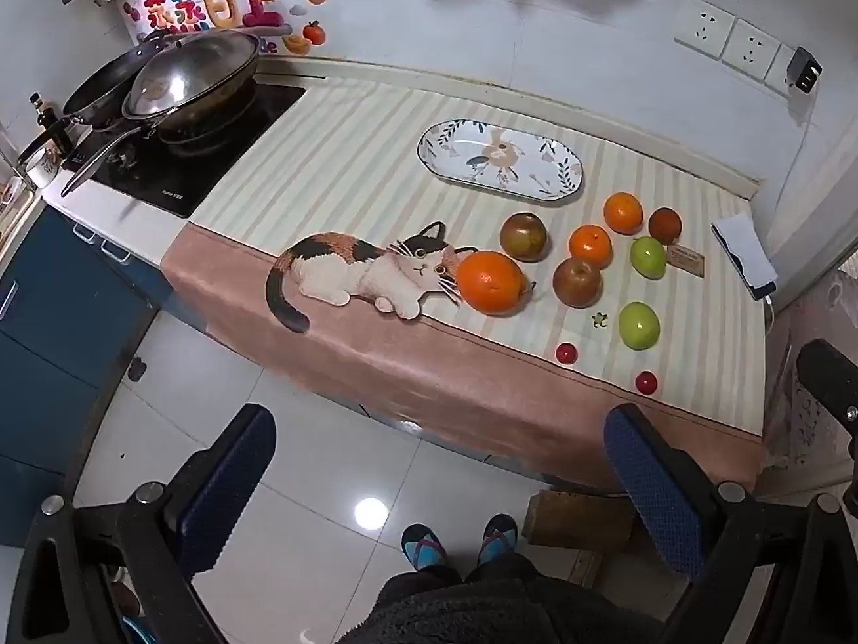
Ignore everything else; how wide is the big orange at (491, 283) in centimeters? Return JSON.
Answer:
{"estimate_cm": 8.3}
As seen in the photo, which lies farther from the camera: the green apple at (637, 324) or the floral plate? Return JSON.
Answer:
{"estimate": "floral plate"}
Need the closer of the big orange at (491, 283) and the wok at (189, 81) to the camera. Return JSON.
Answer:
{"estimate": "big orange"}
